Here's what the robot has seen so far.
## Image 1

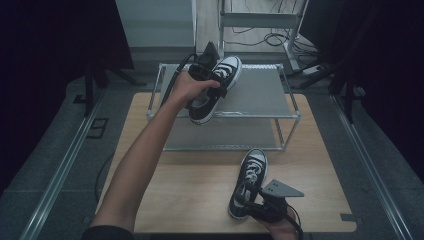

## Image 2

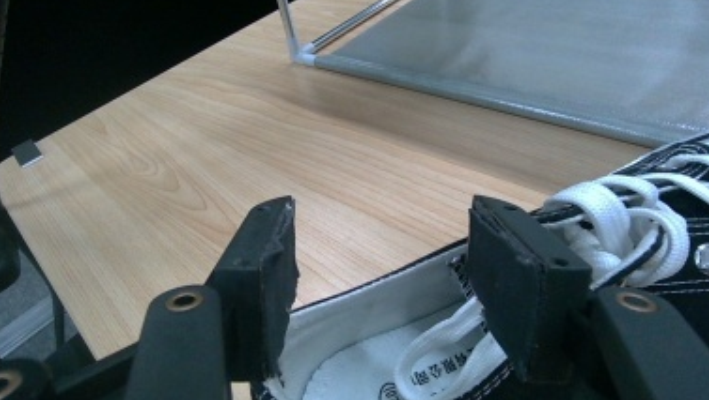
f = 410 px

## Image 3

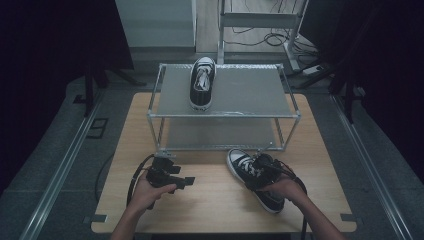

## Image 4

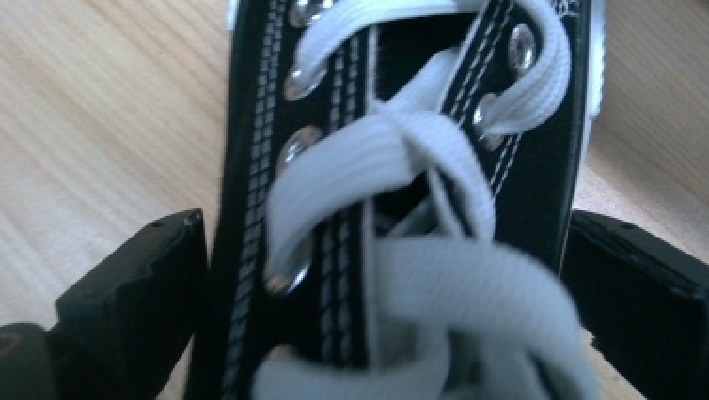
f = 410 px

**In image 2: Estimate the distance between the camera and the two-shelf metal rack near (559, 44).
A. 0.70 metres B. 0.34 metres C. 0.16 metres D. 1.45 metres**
B

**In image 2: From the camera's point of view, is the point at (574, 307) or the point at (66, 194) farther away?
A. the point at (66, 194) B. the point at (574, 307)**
A

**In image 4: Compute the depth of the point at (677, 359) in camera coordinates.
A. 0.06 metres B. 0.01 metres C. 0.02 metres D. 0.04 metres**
A

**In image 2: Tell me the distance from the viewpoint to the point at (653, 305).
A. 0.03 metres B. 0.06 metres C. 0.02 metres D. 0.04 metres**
B

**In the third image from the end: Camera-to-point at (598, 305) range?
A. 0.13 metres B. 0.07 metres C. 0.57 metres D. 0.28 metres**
B

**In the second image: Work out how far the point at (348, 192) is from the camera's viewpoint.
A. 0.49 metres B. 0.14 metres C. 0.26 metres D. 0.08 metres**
C

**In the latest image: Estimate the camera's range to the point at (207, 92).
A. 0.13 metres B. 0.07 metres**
A

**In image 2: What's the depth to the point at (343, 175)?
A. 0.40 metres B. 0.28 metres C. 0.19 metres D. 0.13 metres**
B

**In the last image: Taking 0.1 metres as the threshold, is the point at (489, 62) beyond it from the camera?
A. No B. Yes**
A

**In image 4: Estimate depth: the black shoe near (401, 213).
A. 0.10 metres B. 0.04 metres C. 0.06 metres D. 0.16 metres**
C

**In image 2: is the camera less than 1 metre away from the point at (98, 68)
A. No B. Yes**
B

